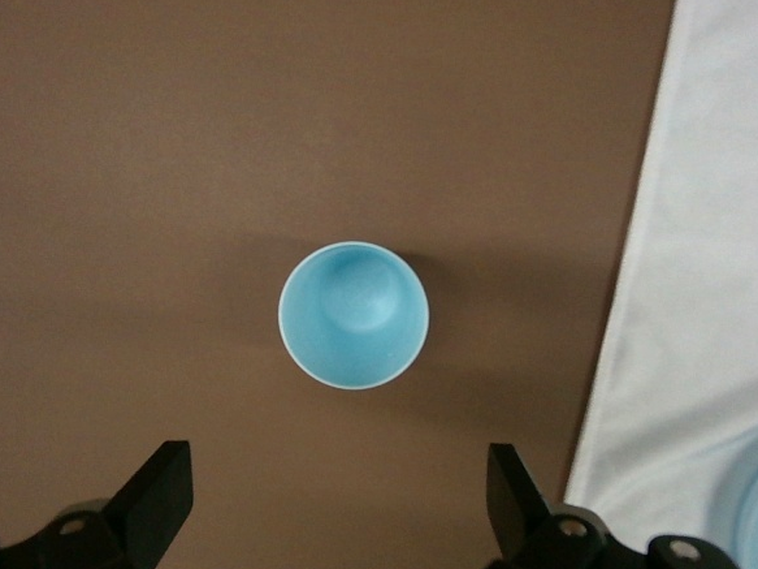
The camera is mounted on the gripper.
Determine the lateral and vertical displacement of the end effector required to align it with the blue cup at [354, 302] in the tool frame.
Left by 0.1 centimetres, up by 3.2 centimetres

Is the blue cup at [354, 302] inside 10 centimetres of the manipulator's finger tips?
No

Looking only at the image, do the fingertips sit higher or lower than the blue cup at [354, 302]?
Lower

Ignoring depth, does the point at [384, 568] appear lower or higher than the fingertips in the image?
Lower

